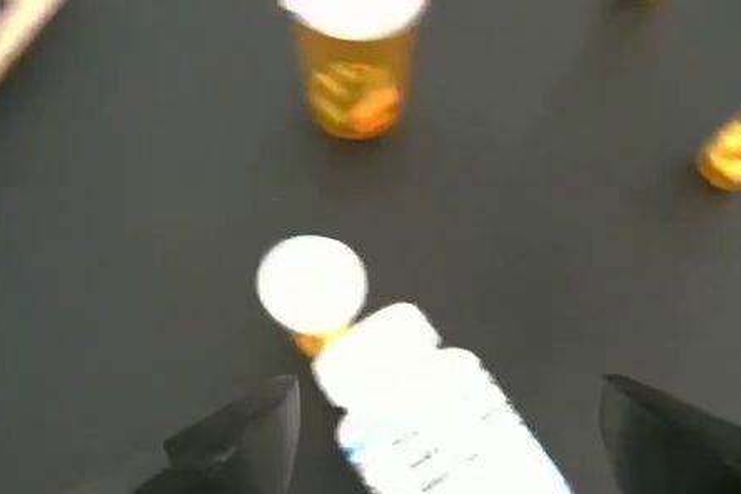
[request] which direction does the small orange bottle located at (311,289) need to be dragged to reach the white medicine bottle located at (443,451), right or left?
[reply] right
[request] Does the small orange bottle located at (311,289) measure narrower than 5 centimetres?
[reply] yes
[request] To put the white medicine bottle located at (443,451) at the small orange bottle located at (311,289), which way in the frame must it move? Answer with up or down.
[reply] up
